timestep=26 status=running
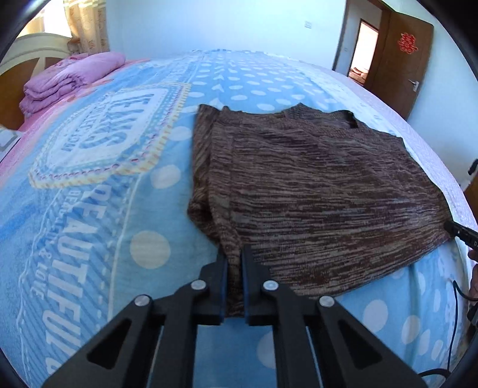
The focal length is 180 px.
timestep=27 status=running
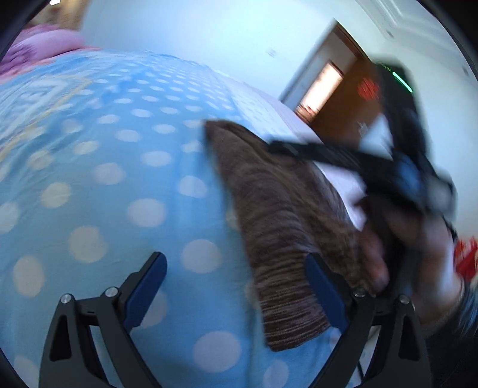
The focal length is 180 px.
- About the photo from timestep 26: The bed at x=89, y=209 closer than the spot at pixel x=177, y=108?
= yes
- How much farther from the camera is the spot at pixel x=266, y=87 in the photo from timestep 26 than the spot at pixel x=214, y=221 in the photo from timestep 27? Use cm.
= 19.7
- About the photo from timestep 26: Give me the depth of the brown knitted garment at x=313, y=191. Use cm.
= 15.7
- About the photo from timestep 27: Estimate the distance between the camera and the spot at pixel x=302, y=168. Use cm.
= 27.1
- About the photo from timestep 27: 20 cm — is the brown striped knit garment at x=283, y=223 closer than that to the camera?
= yes
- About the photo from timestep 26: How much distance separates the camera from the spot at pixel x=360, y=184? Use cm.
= 16.5
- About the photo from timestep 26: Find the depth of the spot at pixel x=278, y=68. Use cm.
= 53.2
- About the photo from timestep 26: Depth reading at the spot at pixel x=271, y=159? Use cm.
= 18.1
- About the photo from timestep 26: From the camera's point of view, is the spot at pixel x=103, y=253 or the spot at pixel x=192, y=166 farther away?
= spot at pixel x=192, y=166
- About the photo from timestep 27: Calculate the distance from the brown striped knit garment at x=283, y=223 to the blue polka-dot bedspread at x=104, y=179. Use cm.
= 16.6
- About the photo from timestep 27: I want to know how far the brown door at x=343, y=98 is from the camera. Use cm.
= 196.0
